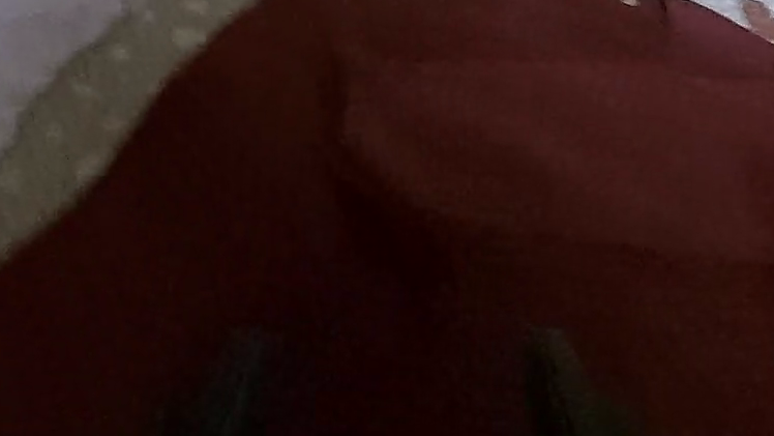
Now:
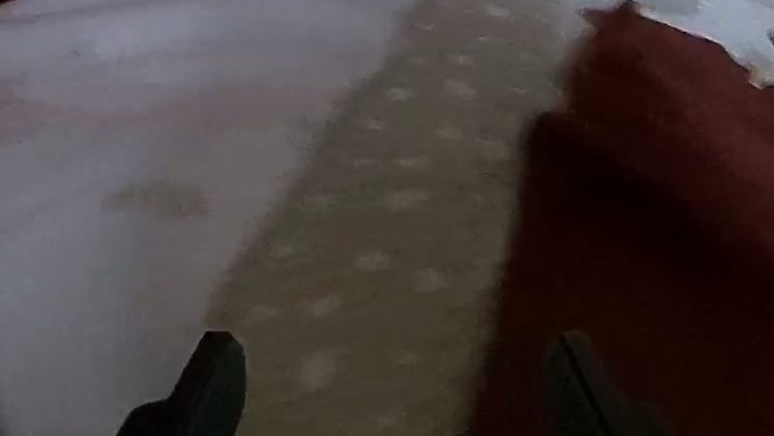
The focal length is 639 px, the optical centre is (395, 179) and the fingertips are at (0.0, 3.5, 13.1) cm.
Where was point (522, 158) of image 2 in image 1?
[248, 99]
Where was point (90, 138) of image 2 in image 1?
out of view
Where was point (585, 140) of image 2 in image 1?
[331, 71]
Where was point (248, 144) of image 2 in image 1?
out of view
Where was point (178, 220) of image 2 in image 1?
out of view
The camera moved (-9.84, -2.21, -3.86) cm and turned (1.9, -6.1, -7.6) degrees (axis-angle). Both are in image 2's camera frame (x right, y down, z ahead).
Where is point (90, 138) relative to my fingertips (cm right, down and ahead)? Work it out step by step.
Same point in image 1: out of view, so can't triangulate
Depth by eye ≈ 28.1 cm
Right of the camera ≈ -14.6 cm
Down from the camera ≈ -2.0 cm
From the fingertips = (right, down, depth) - fingertips = (-14.6, -2.0, 28.1) - (0.0, 3.5, 13.1) = (-14.6, -5.5, 15.0) cm
Between the fingers? no
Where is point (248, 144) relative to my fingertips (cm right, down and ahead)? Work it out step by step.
Same point in image 1: out of view, so can't triangulate
Depth by eye ≈ 29.9 cm
Right of the camera = (x - centre x) × depth / focal length = (248 - 395) × 29.9 / 639 = -6.9 cm
Down from the camera = (y - centre y) × depth / focal length = (144 - 179) × 29.9 / 639 = -1.6 cm
From the fingertips = (right, down, depth) - fingertips = (-6.9, -1.6, 29.9) - (0.0, 3.5, 13.1) = (-6.9, -5.1, 16.8) cm
Between the fingers? no
